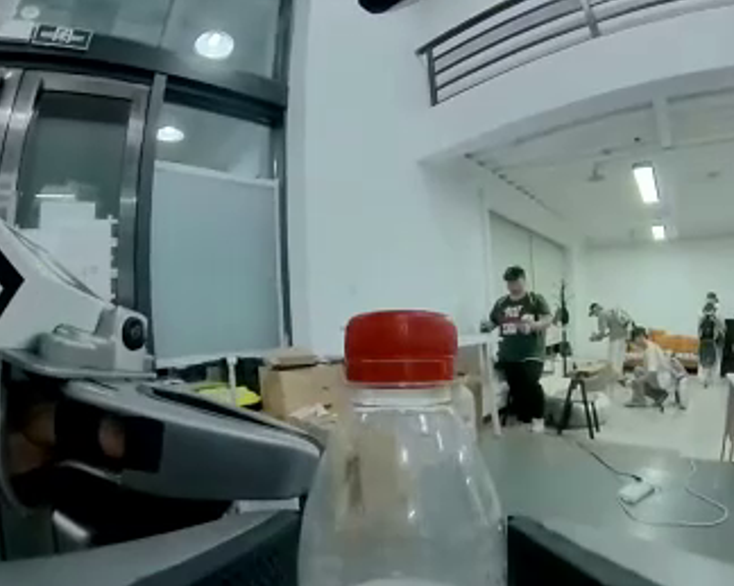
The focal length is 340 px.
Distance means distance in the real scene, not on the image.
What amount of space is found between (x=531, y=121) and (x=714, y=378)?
499.2 centimetres

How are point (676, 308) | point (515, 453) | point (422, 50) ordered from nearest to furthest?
point (515, 453)
point (422, 50)
point (676, 308)

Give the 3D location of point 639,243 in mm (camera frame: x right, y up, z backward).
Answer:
(4756, 1050, -5075)

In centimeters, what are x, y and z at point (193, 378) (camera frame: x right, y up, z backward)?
(-113.2, -52.6, -208.1)

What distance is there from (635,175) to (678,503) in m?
2.95

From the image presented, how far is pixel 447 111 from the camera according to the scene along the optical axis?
2.84 meters

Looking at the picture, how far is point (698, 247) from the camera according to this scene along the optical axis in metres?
4.28

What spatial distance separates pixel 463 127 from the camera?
272.0 centimetres

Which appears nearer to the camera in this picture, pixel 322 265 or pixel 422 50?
pixel 322 265

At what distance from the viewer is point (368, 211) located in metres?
2.63

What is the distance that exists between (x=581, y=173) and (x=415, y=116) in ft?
6.78

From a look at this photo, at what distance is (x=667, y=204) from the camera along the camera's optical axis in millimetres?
3852

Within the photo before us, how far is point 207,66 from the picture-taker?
2.14 m

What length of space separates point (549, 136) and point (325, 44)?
83.65 inches

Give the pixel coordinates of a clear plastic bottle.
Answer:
[406,528]

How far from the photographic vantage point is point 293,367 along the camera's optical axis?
5.906 ft

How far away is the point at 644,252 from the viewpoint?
16.454 feet

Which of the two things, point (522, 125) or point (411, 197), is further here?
point (411, 197)
